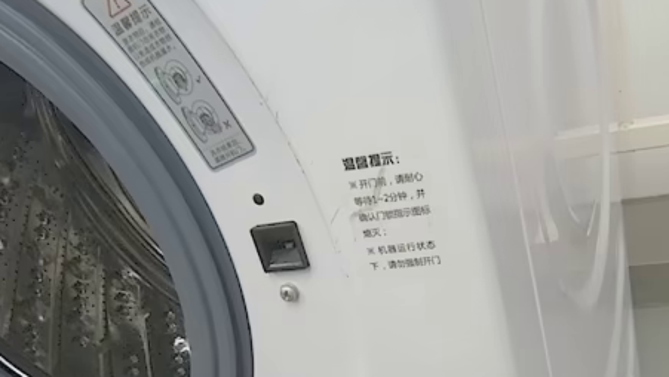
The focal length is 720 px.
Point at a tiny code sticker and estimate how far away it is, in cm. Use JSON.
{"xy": [395, 227], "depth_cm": 25.6}
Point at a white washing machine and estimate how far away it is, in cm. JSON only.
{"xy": [51, 64], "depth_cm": 28.0}
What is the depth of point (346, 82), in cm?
23.5
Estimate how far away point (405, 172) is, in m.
0.244
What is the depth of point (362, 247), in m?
0.263
